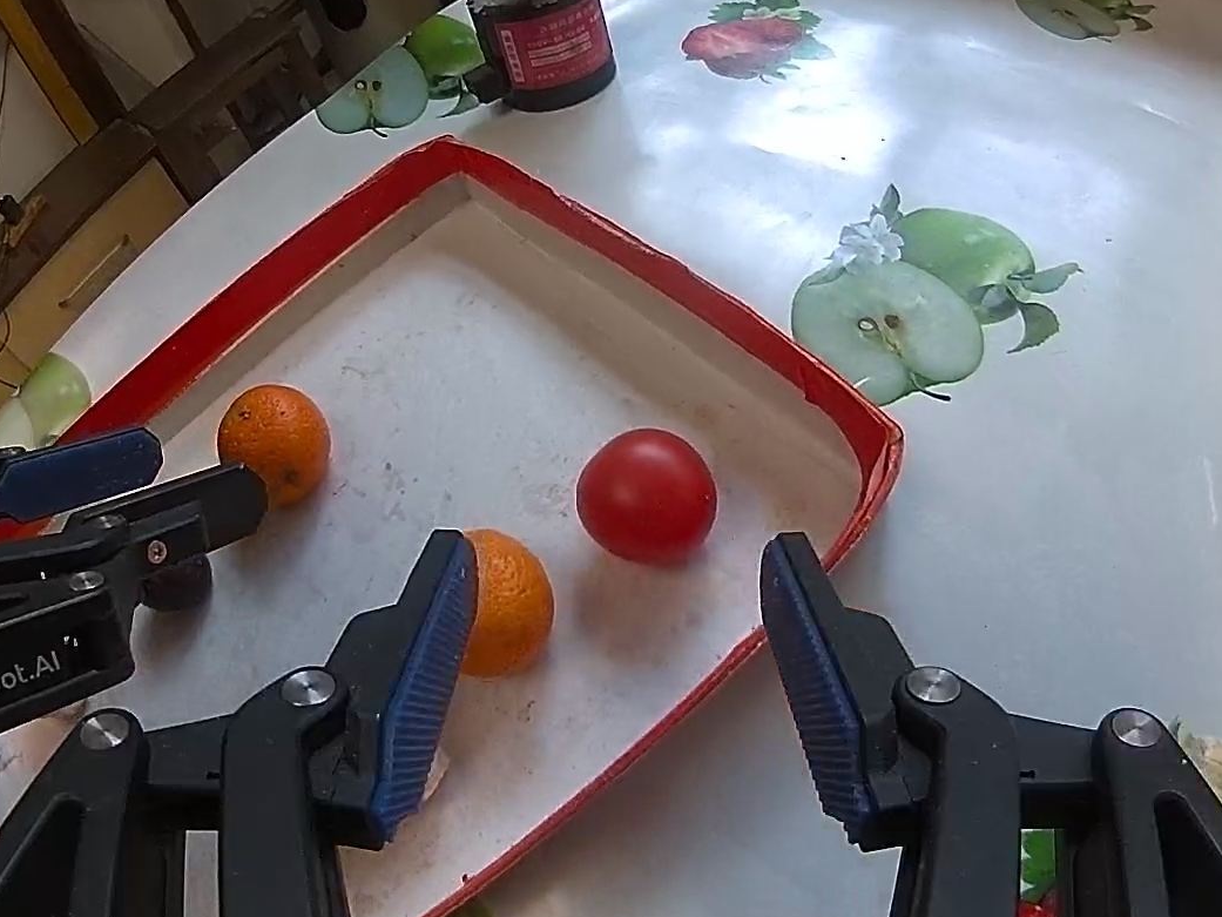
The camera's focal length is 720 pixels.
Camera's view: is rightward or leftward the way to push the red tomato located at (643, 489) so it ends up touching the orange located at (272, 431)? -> Leftward
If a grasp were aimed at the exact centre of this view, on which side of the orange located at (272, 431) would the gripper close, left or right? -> Right
